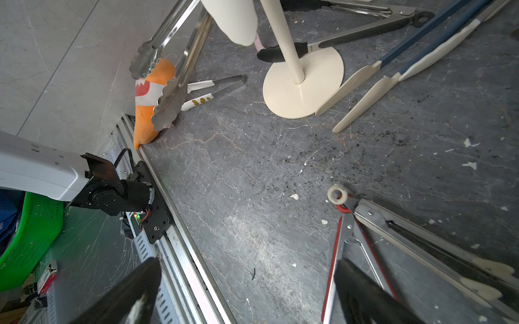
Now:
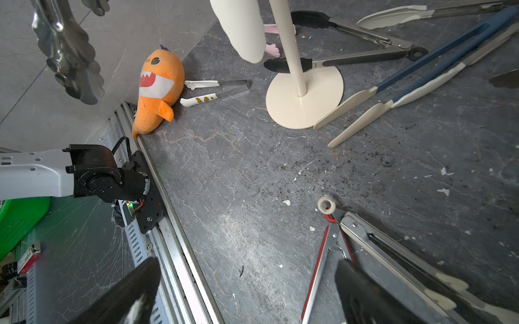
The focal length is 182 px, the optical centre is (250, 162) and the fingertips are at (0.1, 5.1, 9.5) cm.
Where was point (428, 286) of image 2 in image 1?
[464, 275]
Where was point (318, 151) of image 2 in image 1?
[323, 138]
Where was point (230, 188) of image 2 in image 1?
[235, 188]
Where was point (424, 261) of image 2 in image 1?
[456, 246]
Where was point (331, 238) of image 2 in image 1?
[346, 230]
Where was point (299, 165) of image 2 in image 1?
[304, 155]
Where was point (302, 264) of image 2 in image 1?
[317, 261]
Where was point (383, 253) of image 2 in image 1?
[406, 242]
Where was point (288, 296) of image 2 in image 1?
[305, 297]
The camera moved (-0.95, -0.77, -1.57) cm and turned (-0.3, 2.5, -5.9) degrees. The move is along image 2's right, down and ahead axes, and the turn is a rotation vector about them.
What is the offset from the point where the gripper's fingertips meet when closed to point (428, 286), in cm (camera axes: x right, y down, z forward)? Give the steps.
Match in image 1: (464, 275)
Lens distortion: small
Corrected for the turn = (464, 275) rotated by (0.3, -2.5, 5.9) degrees = (434, 288)
Parallax in x = 434 - 428 = 6 px, too small to triangulate
Estimated depth ≈ 19.8 cm
Right of the camera ≈ 19.5 cm
Down from the camera ≈ 12.7 cm
From the fingertips = (right, down, depth) - fingertips = (19.5, 12.7, 19.8) - (0.1, 5.1, 9.5) = (19.4, 7.6, 10.3) cm
Is that point where the fingertips would close? no
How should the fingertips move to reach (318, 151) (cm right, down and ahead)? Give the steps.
Match in image 1: (323, 138)
Lens distortion: small
Corrected for the turn = (323, 138) rotated by (0.3, -2.5, 5.9) degrees = (316, 145)
Parallax in y = 145 - 151 = -6 px, too small to triangulate
Estimated depth ≈ 30.2 cm
Right of the camera ≈ 11.4 cm
Down from the camera ≈ -1.6 cm
From the fingertips = (right, down, depth) - fingertips = (11.4, -1.6, 30.2) - (0.1, 5.1, 9.5) = (11.3, -6.7, 20.7) cm
Is that point where the fingertips would close? no
